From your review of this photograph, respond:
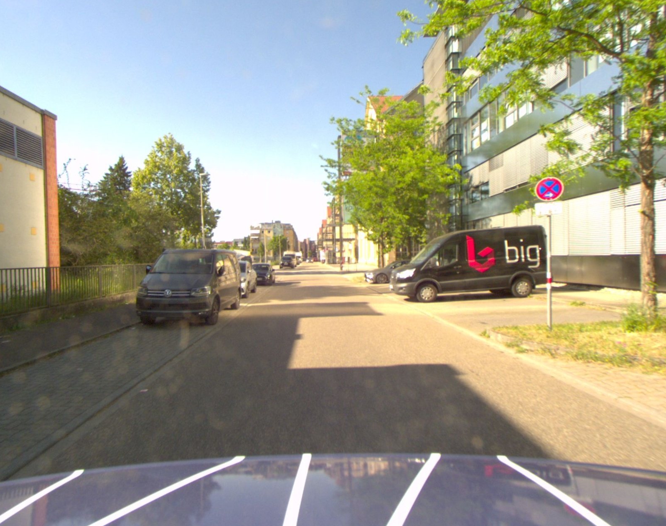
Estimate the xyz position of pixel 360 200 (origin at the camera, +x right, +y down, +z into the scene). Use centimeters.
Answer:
(175, -421, 2586)

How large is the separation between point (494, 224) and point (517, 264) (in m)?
9.25

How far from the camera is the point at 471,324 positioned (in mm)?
9575

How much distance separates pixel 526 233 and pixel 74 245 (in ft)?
59.9

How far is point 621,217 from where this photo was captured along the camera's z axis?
13.4 metres

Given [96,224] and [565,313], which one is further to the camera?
[96,224]

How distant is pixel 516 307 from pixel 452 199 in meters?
16.4

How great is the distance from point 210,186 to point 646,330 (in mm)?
35364

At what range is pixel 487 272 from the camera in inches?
529

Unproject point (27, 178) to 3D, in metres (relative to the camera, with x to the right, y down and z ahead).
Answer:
(-9.05, -2.51, 10.66)

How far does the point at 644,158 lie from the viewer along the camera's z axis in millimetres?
6385

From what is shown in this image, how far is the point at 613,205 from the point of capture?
13635 mm

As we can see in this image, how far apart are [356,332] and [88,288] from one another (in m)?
8.53

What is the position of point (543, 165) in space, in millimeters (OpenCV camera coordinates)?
(9249, -4306, 17539)

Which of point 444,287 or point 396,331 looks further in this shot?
point 444,287

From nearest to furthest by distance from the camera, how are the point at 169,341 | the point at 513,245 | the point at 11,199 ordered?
the point at 169,341 → the point at 11,199 → the point at 513,245

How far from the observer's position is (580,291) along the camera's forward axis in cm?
1459

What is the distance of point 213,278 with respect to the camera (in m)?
9.57

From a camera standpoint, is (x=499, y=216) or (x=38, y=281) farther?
(x=499, y=216)

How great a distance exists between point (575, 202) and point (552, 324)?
844 centimetres

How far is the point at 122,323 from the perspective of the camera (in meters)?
9.89

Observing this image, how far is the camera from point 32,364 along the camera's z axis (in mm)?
5880

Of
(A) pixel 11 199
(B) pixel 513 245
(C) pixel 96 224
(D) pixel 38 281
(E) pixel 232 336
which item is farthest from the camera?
(C) pixel 96 224
